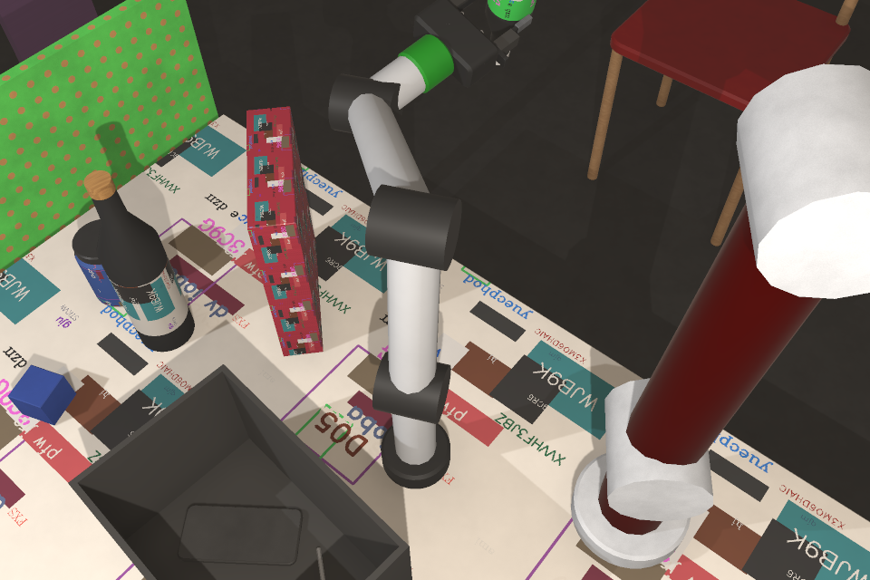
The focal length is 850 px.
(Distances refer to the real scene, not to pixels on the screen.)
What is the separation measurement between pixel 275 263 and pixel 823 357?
1.505 m

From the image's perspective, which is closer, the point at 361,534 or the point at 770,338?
the point at 770,338

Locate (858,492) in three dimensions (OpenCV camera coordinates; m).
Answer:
(0.902, 0.431, 1.806)

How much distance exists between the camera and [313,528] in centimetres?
101.8

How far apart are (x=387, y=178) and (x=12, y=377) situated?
2.210 ft

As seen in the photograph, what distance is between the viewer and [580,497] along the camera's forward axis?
39.56 inches

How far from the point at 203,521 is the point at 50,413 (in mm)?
257

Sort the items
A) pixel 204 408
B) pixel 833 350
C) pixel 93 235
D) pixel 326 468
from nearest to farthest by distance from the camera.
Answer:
pixel 326 468, pixel 204 408, pixel 93 235, pixel 833 350

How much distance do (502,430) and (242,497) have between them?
0.336m

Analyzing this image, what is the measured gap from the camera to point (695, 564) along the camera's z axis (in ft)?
3.257

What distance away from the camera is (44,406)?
107.3 cm

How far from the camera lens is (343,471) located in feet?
3.491

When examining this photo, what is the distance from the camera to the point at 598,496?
100.6cm

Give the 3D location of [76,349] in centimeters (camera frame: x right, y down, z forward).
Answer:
(-49.6, 8.2, 117.4)

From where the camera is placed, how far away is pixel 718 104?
99.52 inches

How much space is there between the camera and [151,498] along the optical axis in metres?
1.001

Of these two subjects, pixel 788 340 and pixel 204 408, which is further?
pixel 204 408
